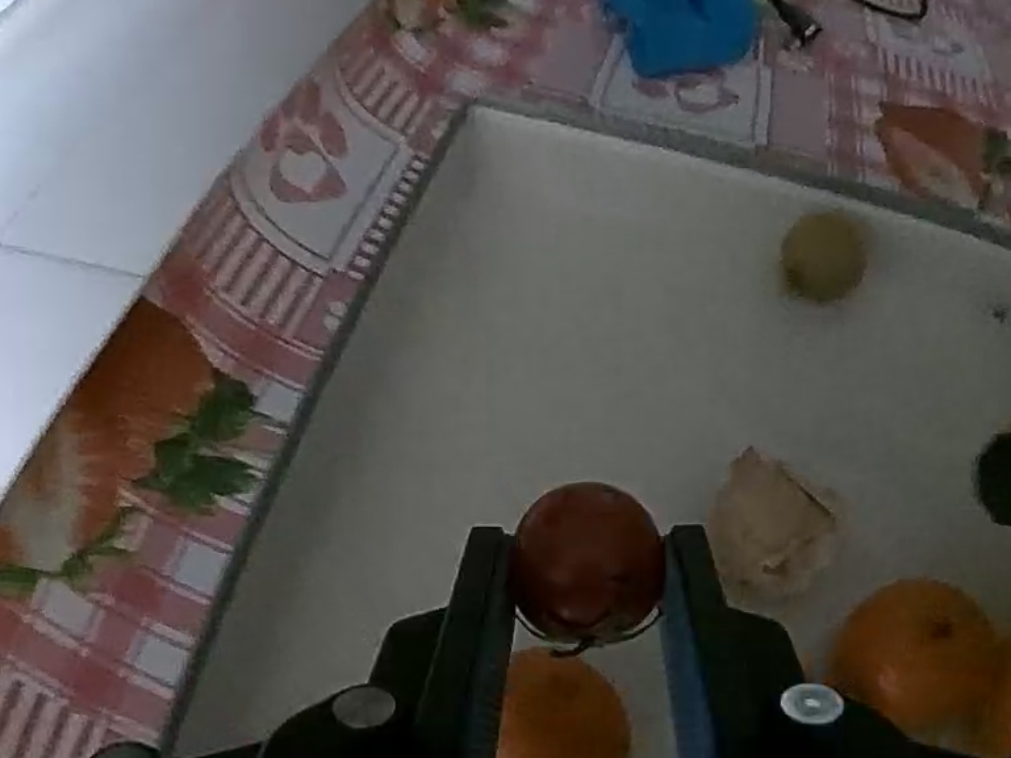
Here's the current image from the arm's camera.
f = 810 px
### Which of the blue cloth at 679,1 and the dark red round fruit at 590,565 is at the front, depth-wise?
dark red round fruit

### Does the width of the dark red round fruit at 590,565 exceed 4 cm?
No.

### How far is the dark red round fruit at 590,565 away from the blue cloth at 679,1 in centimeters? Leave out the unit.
32.2

